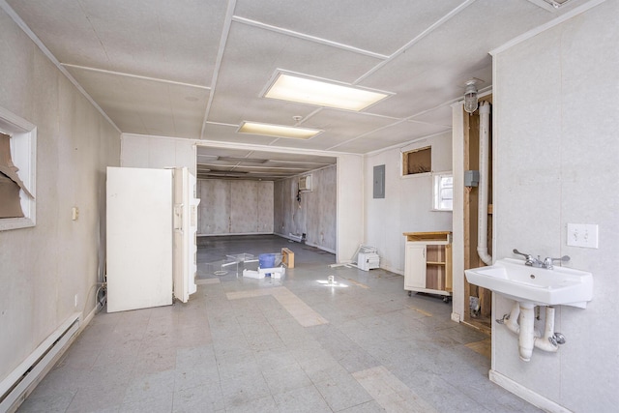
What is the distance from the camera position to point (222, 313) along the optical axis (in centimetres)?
355

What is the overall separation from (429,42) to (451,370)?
2.54 metres

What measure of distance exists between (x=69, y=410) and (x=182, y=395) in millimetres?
676

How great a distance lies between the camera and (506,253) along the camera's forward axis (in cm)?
222

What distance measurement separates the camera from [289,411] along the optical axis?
73.5 inches

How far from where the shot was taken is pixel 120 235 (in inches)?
141

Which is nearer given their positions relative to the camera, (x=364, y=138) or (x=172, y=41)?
(x=172, y=41)

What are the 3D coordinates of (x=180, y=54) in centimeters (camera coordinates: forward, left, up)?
(227, 100, 118)

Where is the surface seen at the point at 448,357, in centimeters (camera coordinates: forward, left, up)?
(257, -122, -133)

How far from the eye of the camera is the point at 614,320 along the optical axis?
1.65m

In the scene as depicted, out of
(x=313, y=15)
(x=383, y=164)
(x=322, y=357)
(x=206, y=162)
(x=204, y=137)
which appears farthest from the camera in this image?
(x=206, y=162)

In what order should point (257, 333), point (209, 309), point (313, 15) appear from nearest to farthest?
point (313, 15)
point (257, 333)
point (209, 309)

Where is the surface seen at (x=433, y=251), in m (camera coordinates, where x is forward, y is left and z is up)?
(4.18, -1.78, -0.65)

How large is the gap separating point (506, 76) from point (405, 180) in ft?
10.8

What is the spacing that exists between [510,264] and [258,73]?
8.40ft

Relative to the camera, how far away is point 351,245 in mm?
6621

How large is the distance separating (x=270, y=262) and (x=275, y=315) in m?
2.06

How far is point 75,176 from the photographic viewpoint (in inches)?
115

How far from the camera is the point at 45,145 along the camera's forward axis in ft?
7.61

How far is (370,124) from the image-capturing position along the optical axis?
423 centimetres

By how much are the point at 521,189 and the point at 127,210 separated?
4.08 m

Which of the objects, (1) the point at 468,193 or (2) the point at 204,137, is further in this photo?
(2) the point at 204,137
